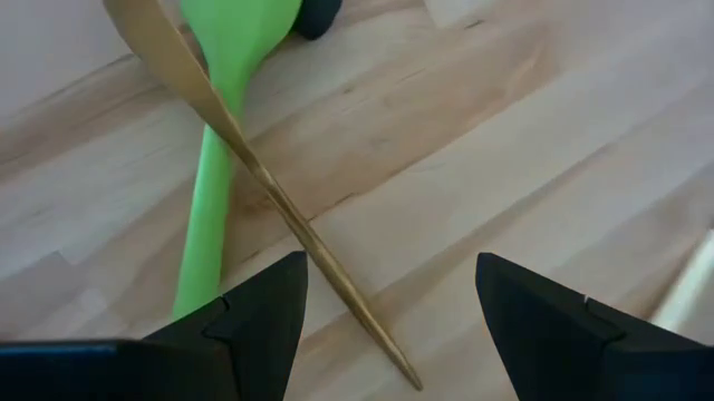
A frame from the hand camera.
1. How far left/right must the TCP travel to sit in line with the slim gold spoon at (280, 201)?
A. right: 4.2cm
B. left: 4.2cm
B. left: 4.2cm
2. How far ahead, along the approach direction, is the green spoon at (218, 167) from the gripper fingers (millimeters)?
25mm
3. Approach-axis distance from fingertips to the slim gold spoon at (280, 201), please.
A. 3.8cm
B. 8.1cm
A. 3.8cm
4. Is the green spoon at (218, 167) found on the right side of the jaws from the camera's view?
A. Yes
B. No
B. No
